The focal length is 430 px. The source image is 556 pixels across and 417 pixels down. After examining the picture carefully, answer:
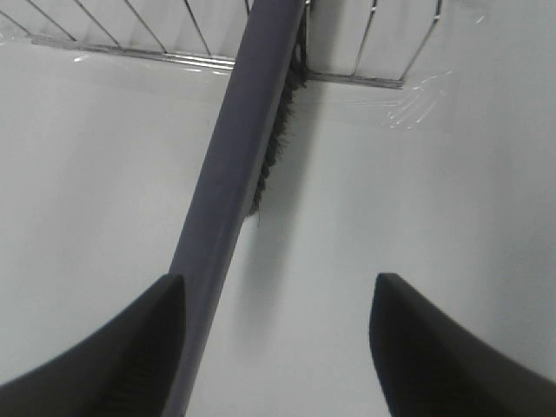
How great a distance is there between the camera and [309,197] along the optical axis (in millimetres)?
338

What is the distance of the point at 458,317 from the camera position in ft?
1.096

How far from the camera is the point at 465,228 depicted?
334mm

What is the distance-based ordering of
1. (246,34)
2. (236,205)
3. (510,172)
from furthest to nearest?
(510,172)
(246,34)
(236,205)

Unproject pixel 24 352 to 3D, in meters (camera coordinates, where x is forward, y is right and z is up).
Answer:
(0.342, -0.198, -0.124)

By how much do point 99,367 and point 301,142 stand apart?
0.917ft

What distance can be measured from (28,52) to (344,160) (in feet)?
0.860

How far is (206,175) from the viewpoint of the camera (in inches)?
9.15

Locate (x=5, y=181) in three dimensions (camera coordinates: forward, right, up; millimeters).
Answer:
(343, -213, 10)

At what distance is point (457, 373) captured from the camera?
73 mm

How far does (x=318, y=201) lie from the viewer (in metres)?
0.338

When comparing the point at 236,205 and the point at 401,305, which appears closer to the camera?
the point at 401,305

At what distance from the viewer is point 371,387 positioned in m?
0.336

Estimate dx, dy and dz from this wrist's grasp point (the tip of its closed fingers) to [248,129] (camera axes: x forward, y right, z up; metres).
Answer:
(0.113, -0.016, 0.066)

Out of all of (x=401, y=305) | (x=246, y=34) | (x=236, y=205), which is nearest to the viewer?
(x=401, y=305)

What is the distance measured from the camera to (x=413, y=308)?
0.317 ft

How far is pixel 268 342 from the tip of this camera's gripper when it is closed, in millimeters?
233

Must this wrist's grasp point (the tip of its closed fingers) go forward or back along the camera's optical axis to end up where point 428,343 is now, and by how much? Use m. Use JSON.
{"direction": "back", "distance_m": 0.036}

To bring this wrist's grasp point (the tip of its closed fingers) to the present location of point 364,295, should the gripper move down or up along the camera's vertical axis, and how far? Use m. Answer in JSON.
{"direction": "down", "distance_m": 0.048}

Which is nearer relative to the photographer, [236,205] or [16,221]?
[236,205]

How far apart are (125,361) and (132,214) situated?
28.0cm

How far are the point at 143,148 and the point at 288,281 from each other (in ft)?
0.504

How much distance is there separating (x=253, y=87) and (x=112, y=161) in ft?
0.519

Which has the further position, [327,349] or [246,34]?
[327,349]

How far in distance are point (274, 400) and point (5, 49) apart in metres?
0.346

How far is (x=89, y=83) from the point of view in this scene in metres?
0.344

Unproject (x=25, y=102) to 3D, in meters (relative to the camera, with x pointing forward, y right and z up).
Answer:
(0.344, -0.198, 0.072)
